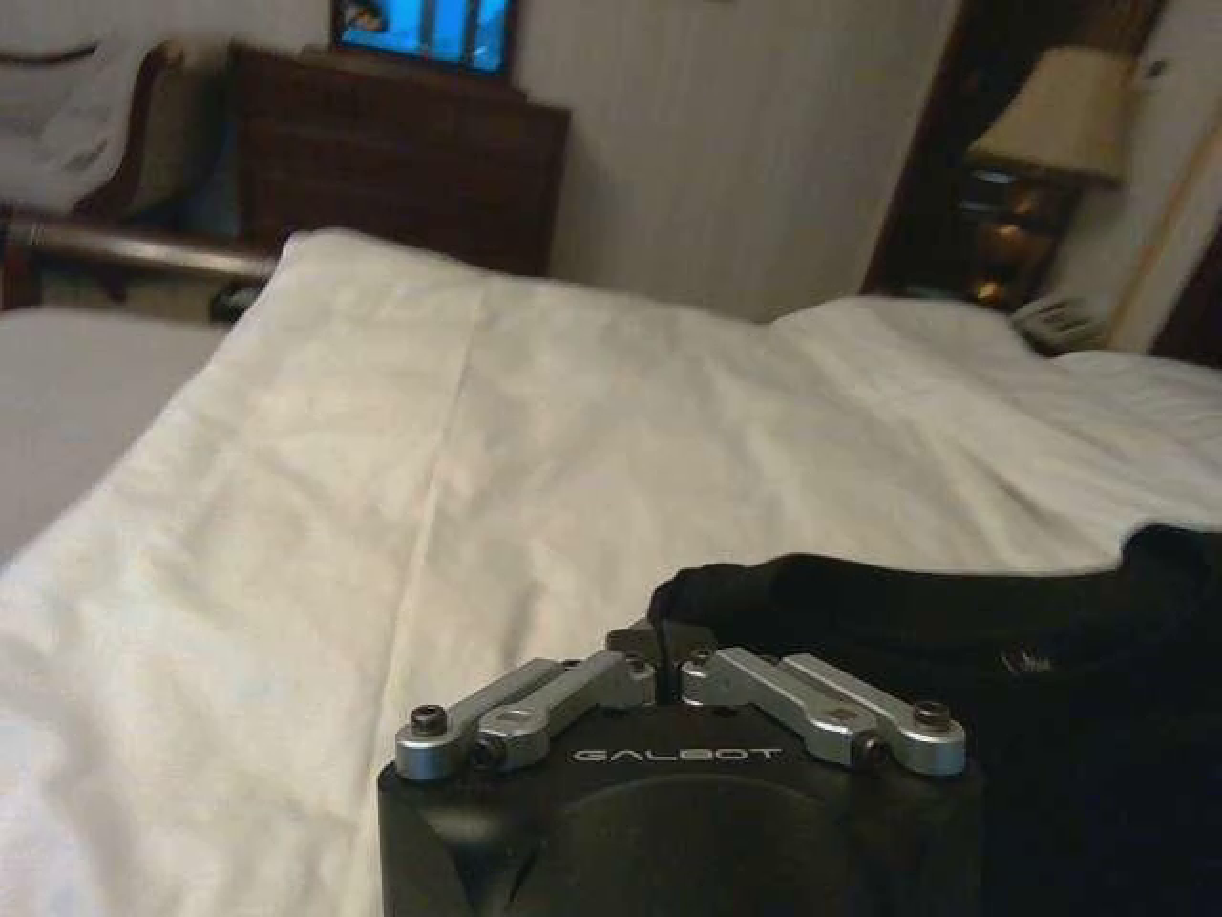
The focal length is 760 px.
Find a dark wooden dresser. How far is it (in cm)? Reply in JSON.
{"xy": [403, 161], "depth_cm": 266.6}
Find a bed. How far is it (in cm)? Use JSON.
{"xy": [384, 480], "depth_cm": 73.6}
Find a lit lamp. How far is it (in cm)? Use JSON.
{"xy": [1060, 115], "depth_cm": 203.8}
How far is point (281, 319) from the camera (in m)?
1.104
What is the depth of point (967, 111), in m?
2.985
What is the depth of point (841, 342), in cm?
149.3
